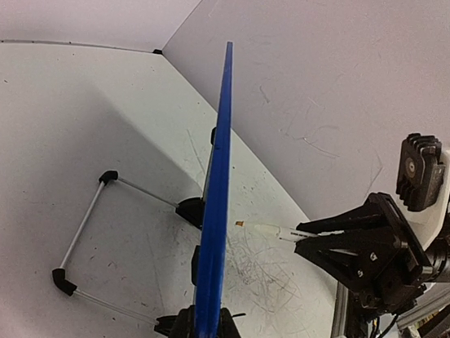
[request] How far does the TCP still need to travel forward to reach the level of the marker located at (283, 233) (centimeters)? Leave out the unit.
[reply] 10.7
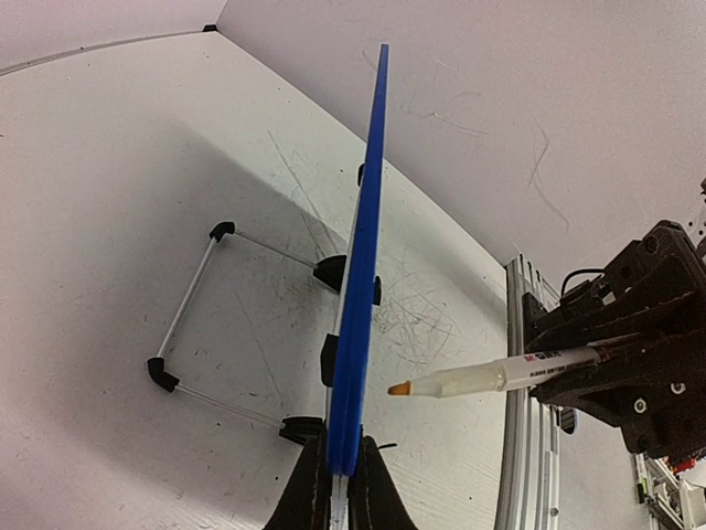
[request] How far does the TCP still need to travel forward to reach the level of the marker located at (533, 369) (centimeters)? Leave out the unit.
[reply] 1.3
